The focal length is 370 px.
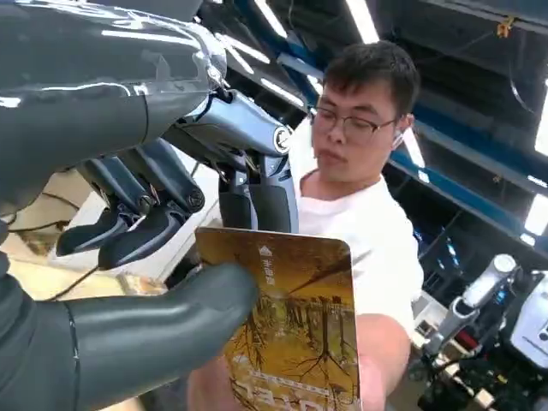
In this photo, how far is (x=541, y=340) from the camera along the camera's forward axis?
1560 mm

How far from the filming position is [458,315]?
5.979 ft

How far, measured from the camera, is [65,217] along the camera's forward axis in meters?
0.617

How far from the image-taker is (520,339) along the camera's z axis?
5.272 ft

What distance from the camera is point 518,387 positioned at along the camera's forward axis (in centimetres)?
163.5

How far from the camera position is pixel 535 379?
5.292 feet
